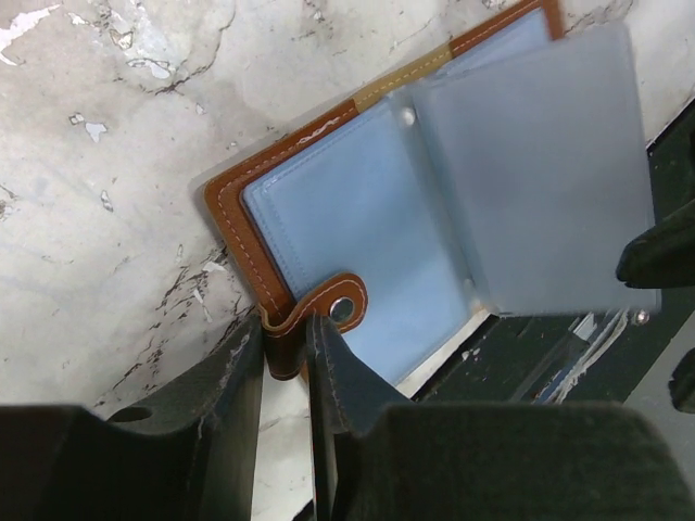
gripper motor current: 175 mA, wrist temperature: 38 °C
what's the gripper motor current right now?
the gripper motor current is 175 mA.

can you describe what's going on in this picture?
a dark gripper is closing on the strap of a brown, leather-look holder with pale blue inside and cloudy plastic sleeves. it's lying open on a worn white surface with dark cracks and chipped patches. another dark gripper or tool pokes in from the right.

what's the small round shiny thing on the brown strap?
it's a metal snap button.

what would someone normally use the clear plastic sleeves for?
holding cards or photos

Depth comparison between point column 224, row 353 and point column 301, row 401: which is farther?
point column 301, row 401

